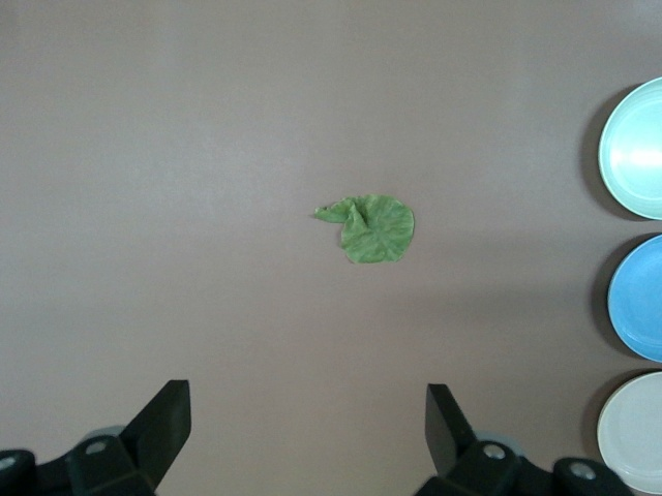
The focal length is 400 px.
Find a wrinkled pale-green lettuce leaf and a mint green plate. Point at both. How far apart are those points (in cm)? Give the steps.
Wrinkled pale-green lettuce leaf: at (378, 231), depth ≈ 60.7 cm
Mint green plate: at (631, 142), depth ≈ 57.2 cm
Offset across the image ≈ 38.4 cm
Depth offset = 60.7 - 57.2 = 3.5 cm
Total distance = √(offset across the image² + depth offset²) = √(38.4² + 3.5²) = 38.6 cm
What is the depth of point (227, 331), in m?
0.638
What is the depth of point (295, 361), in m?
0.638
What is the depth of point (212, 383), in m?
0.649
